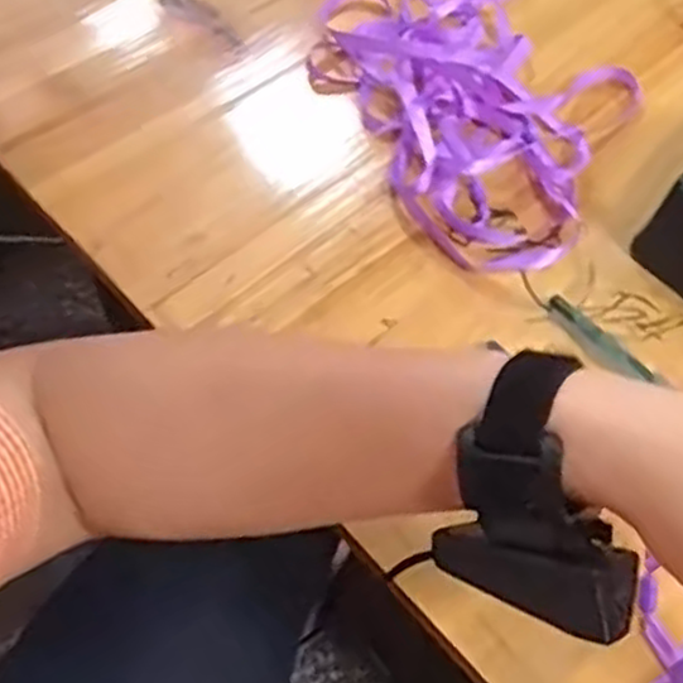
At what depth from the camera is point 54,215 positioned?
535 millimetres

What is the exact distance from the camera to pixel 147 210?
532mm

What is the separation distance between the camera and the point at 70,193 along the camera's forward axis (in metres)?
0.539

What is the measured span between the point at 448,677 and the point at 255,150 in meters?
0.733

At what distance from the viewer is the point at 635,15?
613 millimetres

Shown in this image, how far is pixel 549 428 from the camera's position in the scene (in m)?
0.280

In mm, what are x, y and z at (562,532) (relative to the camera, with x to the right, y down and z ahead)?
(74, 63, 301)

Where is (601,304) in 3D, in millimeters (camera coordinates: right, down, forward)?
(143, -21, 482)

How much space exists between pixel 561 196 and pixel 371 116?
13.2 cm

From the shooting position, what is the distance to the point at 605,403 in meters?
0.280

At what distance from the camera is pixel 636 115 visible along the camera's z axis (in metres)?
0.559

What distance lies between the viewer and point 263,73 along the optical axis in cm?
59.0

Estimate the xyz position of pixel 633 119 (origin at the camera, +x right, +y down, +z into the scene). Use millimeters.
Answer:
(190, -145, 558)

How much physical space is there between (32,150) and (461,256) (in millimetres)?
272

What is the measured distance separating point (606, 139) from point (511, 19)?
0.402 ft

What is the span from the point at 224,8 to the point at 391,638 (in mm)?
762

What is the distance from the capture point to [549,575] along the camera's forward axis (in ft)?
1.012

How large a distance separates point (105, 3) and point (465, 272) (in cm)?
34.5
